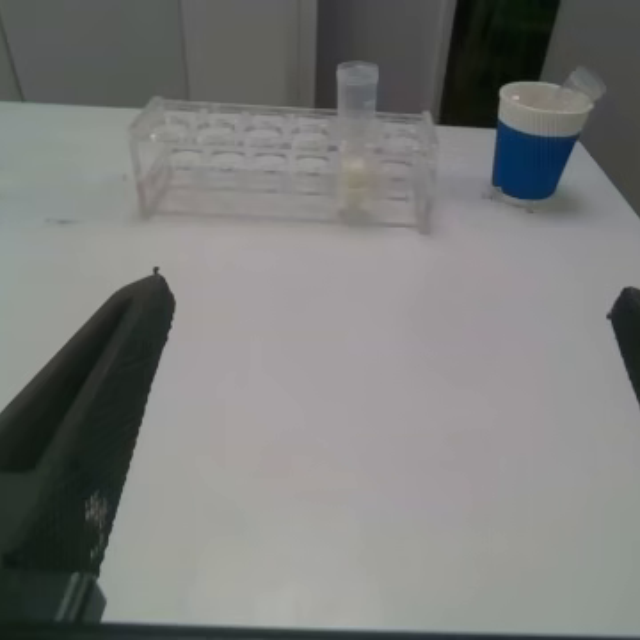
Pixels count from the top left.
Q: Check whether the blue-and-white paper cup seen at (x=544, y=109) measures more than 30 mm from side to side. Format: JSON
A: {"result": true}
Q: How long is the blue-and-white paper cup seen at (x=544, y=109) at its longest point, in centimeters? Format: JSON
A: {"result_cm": 10.1}
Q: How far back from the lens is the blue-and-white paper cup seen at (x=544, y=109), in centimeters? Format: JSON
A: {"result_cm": 50.6}
